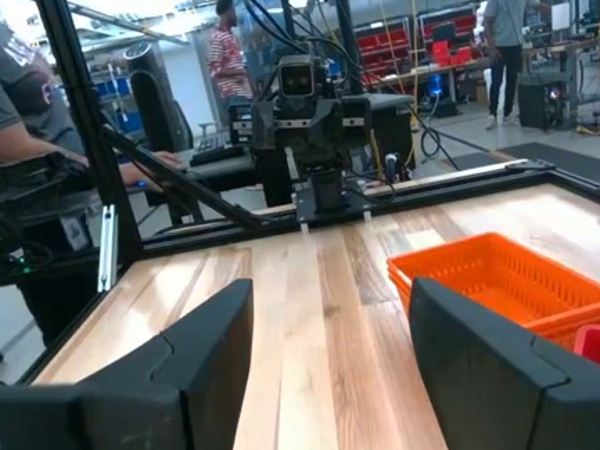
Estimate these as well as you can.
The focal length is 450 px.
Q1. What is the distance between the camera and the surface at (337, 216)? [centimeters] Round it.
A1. I'd estimate 74 cm.

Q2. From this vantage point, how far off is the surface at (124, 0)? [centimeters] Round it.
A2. 368 cm, roughly.

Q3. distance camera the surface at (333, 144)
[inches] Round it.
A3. Estimated at 23 in.

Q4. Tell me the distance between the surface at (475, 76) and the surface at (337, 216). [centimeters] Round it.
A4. My estimate is 409 cm.

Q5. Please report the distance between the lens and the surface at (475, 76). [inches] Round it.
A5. Looks like 167 in.

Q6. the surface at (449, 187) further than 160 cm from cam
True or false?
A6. false

